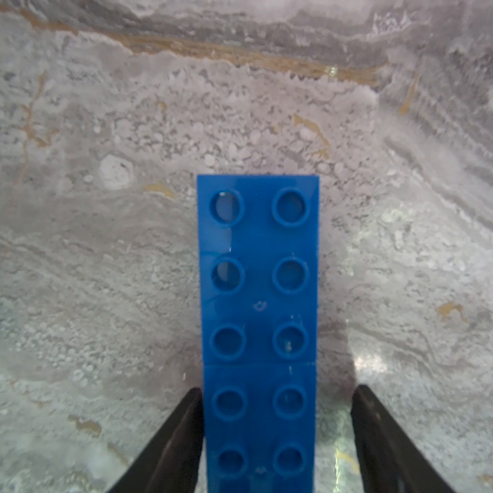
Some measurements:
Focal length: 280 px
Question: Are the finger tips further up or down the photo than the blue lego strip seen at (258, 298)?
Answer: down

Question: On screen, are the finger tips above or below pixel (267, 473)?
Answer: above

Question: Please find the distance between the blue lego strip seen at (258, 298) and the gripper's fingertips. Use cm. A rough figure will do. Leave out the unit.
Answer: 4

